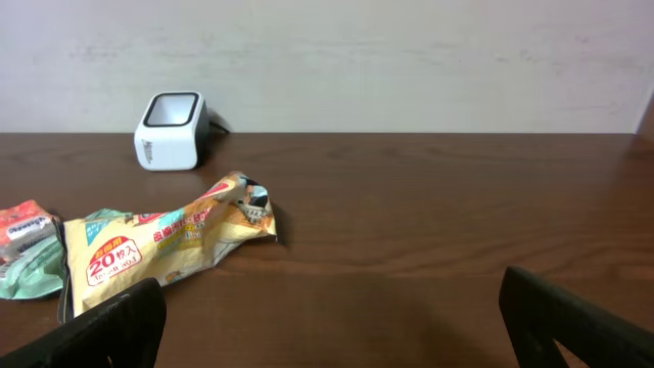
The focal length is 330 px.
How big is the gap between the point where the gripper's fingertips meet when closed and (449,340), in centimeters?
20.9

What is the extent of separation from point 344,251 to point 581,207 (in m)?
0.304

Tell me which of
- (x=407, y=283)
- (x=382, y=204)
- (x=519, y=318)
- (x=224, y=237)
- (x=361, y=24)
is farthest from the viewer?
(x=361, y=24)

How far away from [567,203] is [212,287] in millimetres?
424

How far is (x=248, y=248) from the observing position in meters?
0.351

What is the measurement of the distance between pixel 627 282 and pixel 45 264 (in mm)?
527

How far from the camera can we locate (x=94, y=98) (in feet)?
1.915

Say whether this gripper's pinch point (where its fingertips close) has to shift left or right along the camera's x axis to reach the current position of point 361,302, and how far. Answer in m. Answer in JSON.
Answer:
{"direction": "right", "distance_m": 0.033}

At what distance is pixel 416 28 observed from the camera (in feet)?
1.696

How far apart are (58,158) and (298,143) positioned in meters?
0.387

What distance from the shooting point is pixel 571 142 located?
1.851 feet

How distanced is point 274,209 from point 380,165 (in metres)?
0.182

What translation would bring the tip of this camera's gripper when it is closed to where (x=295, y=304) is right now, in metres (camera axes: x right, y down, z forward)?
(-0.025, 0.072, 0.195)

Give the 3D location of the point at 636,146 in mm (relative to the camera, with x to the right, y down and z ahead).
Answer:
(519, -60, 546)

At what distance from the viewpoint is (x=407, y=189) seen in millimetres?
441

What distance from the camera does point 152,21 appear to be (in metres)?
0.517

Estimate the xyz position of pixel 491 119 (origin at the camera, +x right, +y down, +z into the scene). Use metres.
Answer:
(0.299, -0.114, 0.591)

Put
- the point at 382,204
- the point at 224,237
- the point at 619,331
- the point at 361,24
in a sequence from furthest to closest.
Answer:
the point at 361,24
the point at 382,204
the point at 224,237
the point at 619,331

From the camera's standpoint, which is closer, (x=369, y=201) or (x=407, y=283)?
(x=407, y=283)

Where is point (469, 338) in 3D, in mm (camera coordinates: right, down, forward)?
(114, 123, 258)

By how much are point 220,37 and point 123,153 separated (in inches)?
9.74

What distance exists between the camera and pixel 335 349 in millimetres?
254

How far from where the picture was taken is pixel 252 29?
1.703ft

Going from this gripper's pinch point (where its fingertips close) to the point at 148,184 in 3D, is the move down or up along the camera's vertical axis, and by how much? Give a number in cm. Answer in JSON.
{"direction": "up", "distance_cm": 3.2}

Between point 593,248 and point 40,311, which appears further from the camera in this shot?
point 593,248

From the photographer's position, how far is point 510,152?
0.531 m

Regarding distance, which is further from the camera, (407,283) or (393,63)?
(393,63)
